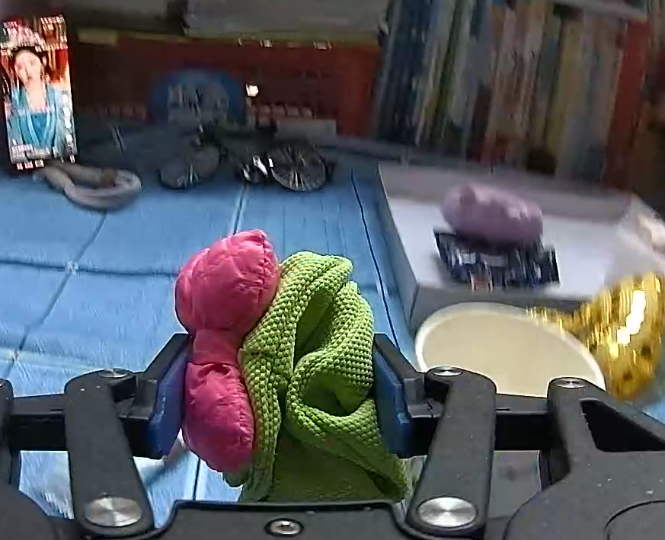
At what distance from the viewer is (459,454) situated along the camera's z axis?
0.08 metres

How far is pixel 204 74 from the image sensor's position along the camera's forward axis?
574mm

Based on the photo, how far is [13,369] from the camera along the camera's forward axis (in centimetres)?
27.3

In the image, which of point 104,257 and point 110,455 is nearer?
point 110,455

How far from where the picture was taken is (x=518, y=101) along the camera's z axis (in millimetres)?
668

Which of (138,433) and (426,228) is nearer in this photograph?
(138,433)

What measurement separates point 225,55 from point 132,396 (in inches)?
20.91

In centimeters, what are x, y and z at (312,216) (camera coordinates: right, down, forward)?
(-1.7, -4.6, 48.6)

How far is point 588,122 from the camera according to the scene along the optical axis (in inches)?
27.12

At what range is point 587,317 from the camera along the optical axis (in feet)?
0.87

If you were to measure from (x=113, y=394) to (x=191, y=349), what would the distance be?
0.125 feet

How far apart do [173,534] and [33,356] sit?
0.27 meters

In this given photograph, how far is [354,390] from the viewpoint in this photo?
13.4cm

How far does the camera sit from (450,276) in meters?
0.43

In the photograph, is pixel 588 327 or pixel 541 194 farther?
pixel 541 194

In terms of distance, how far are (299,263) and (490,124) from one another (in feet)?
1.95

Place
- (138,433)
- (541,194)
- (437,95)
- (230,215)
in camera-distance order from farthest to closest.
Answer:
(437,95)
(541,194)
(230,215)
(138,433)

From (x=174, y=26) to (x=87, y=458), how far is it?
0.56 m

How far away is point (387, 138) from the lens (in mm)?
643

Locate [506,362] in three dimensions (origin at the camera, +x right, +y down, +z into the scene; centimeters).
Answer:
(7.4, 4.0, 23.4)

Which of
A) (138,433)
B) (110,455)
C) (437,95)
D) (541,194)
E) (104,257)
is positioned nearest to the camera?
(110,455)

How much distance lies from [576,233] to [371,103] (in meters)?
0.27

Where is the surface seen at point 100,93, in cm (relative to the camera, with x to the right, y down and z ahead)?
(-25.7, -19.4, 57.5)
